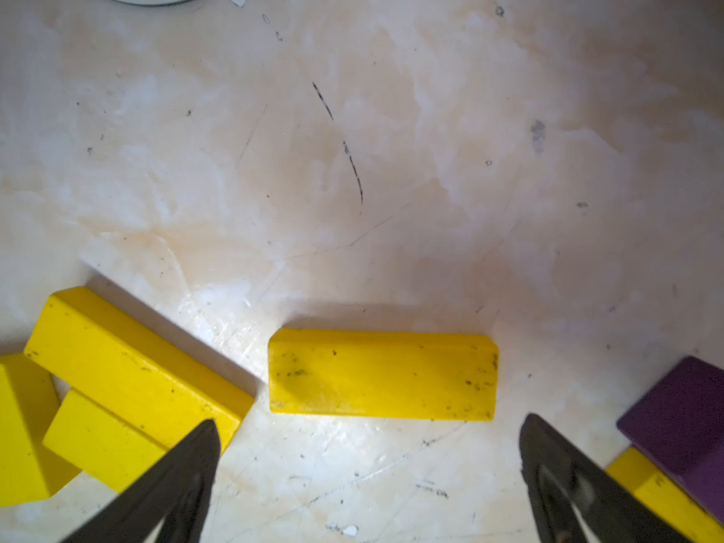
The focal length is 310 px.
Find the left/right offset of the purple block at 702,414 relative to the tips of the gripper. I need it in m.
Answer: right by 0.127
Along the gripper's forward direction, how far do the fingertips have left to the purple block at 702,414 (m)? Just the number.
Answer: 0.018
